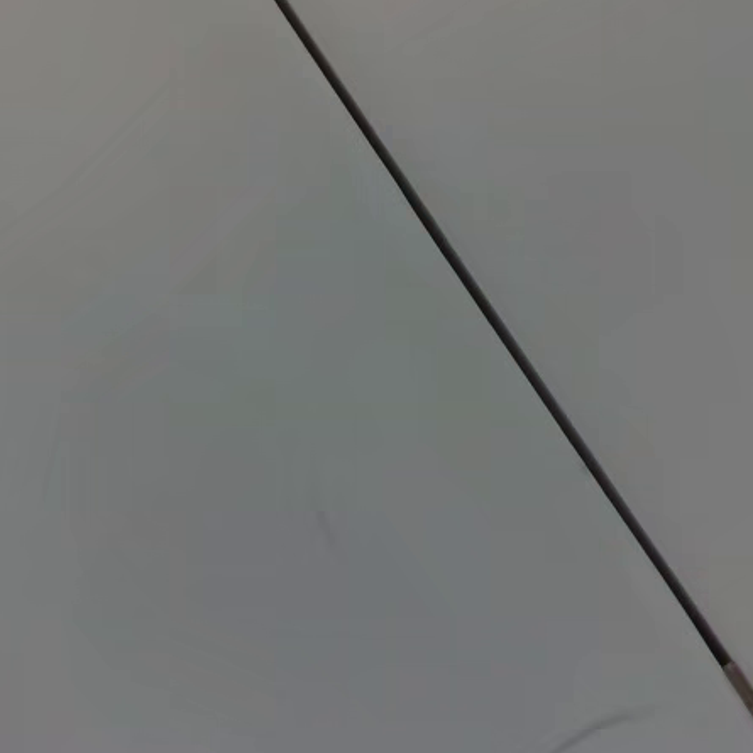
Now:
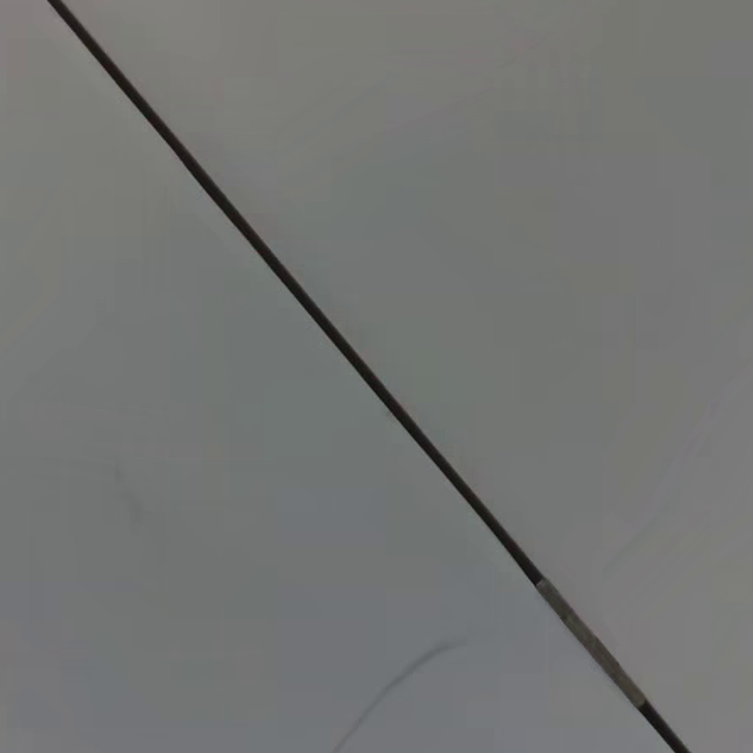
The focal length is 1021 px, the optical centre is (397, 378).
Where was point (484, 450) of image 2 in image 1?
[682, 520]
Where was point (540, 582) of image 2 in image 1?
[728, 665]
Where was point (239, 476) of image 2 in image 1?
[431, 514]
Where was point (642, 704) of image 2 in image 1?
out of view
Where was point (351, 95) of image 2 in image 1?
[579, 148]
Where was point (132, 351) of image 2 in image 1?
[341, 379]
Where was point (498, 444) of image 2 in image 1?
[697, 515]
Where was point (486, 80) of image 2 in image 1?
[719, 144]
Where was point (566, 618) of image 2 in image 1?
[752, 706]
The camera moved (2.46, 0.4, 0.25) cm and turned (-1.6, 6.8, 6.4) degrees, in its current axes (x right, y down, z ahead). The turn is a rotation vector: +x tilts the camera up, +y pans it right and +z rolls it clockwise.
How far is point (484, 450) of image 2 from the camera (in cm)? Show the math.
Same point in image 1: (682, 520)
Lens distortion: small
Without the rotation = (682, 520) rotated by (1.6, -6.8, -6.4) degrees = (566, 463)
Parallax in x = 566 - 484 = 82 px
Pixels from centre = 566 - 397 = 169 px
Depth = (focal length * move right - pixels from centre * move ahead) / parallax = (1021 * 2.46 - 169 * 0.25) / 82 = (2511.66 - 42.25) / 82 = 2469.41 / 82 = 30.1 cm
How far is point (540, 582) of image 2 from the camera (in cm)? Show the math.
Same point in image 1: (728, 665)
Lens distortion: small
Without the rotation = (728, 665) rotated by (1.6, -6.8, -6.4) degrees = (624, 595)
Parallax in x = 624 - 540 = 84 px
Pixels from centre = 624 - 397 = 227 px
Depth = (focal length * move right - pixels from centre * move ahead) / parallax = (1021 * 2.46 - 227 * 0.25) / 84 = (2511.66 - 56.75) / 84 = 2454.91 / 84 = 29.2 cm
